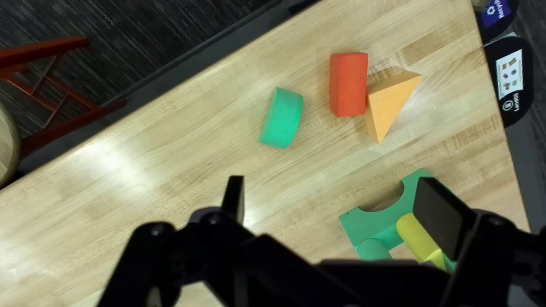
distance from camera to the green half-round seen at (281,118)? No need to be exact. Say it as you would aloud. Three hundred ninety-three millimetres
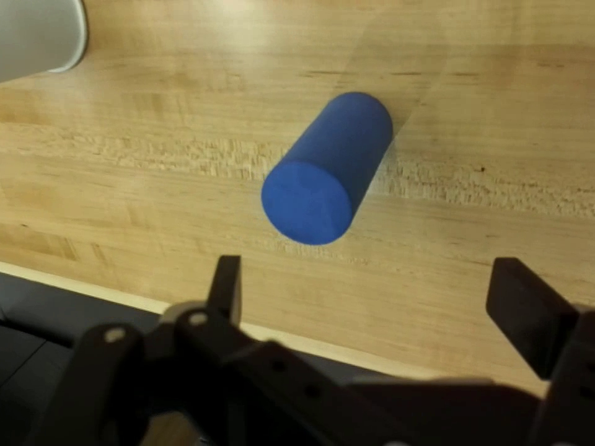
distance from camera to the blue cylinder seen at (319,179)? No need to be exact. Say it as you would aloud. One hundred sixty-three millimetres
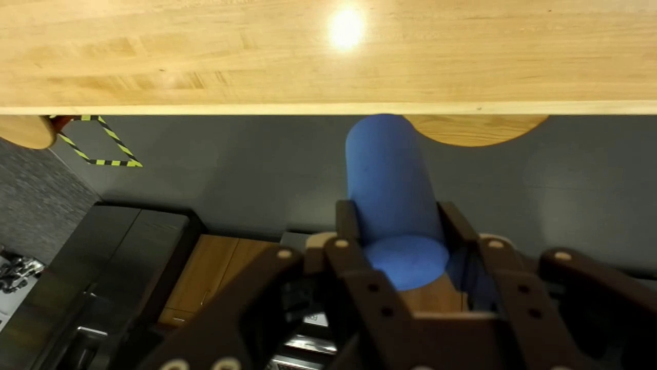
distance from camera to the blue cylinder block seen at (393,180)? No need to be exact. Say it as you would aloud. One hundred forty-eight millimetres
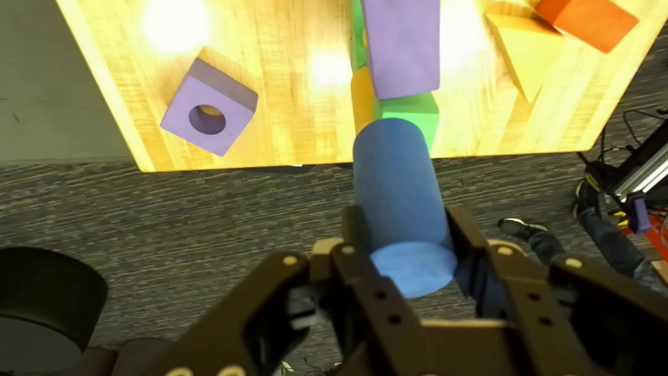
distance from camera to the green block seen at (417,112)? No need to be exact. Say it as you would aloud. Two hundred thirty-three millimetres
